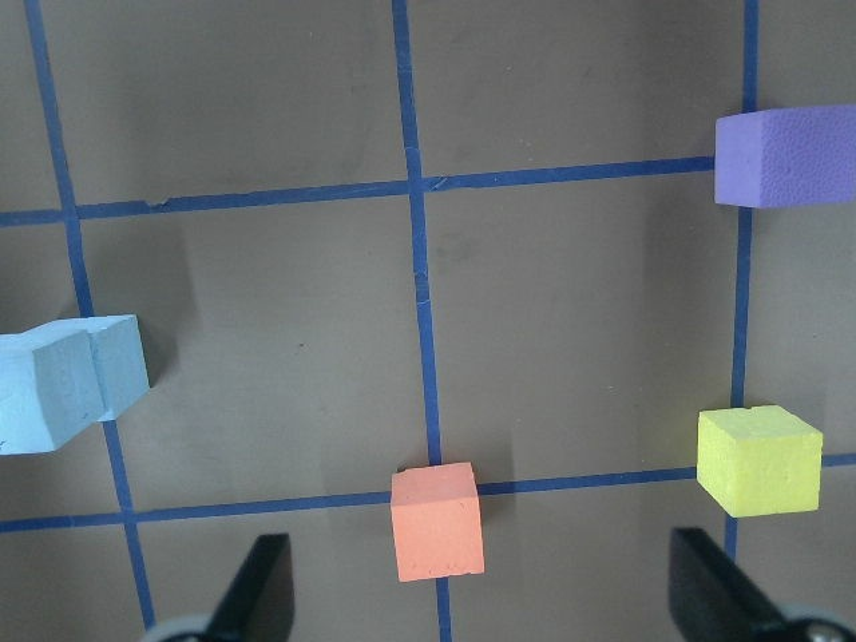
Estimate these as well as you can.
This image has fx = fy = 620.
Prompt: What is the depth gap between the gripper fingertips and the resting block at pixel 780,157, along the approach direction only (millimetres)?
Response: 235 mm

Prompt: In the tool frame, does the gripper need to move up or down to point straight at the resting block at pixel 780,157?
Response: up

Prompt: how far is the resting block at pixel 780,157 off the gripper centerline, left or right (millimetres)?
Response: right by 201 mm

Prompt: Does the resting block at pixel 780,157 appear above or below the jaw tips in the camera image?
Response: above

